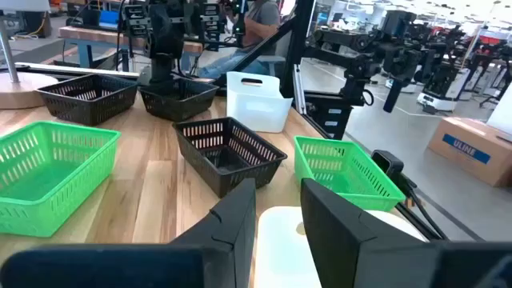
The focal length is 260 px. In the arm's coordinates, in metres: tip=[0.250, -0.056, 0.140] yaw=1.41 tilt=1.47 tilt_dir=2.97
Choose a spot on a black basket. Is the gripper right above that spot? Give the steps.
Black basket: at (230, 155)
Spot straight below the gripper: below the picture
Error right in the picture ≈ -0.038 m
Error up in the picture ≈ 0.322 m
Picture right, in the arm's axes = (cos(yaw), sin(yaw)) = (cos(1.41), sin(1.41)) = (0.160, 0.987)
Picture up, in the arm's axes = (-sin(yaw), cos(yaw)) = (-0.987, 0.160)
Move = error right × picture right + error up × picture up = -0.038 × (0.160, 0.987) + 0.322 × (-0.987, 0.160) = (-0.324, 0.014) m
Goal = tip + move = (0.250, -0.056) + (-0.324, 0.014) = (-0.074, -0.042) m
Length of the move = √((-0.324)² + 0.014²) = 0.324 m
Lined up (within 0.02 m)? 0.324 ≥ 0.02, so no
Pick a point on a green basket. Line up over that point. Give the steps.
Green basket: at (58, 155)
Spot straight below the gripper: below the picture
Error right in the picture ≈ -0.270 m
Error up in the picture ≈ 0.222 m
Picture right, in the arm's axes = (cos(yaw), sin(yaw)) = (cos(1.41), sin(1.41)) = (0.160, 0.987)
Picture up, in the arm's axes = (-sin(yaw), cos(yaw)) = (-0.987, 0.160)
Move = error right × picture right + error up × picture up = -0.270 × (0.160, 0.987) + 0.222 × (-0.987, 0.160) = (-0.262, -0.231) m
Goal = tip + move = (0.250, -0.056) + (-0.262, -0.231) = (-0.012, -0.287) m
Length of the move = √((-0.262)² + (-0.231)²) = 0.349 m
Already lined up (within 0.02 m)? 0.349 ≥ 0.02, so no
